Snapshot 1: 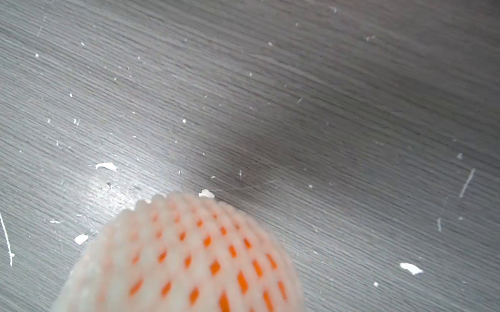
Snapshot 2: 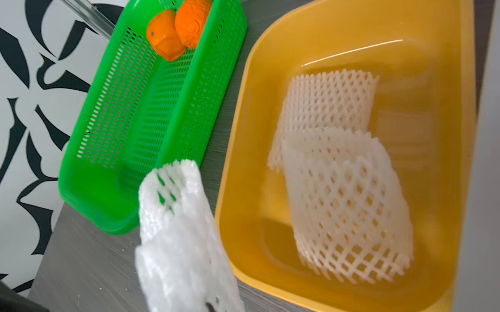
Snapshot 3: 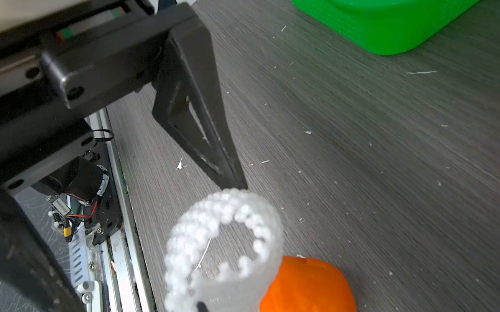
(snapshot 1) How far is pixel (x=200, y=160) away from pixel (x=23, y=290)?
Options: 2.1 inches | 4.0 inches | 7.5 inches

7.5 inches

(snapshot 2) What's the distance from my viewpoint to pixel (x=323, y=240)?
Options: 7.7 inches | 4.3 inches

7.7 inches

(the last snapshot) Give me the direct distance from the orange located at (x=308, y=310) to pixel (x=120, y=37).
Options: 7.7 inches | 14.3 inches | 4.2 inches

7.7 inches

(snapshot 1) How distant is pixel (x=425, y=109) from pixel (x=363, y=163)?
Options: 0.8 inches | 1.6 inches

1.6 inches

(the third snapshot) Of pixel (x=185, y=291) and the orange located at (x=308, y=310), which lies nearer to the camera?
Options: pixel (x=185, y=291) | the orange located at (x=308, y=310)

pixel (x=185, y=291)

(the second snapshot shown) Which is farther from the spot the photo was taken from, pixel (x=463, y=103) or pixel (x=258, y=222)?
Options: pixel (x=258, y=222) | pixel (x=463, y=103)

pixel (x=258, y=222)

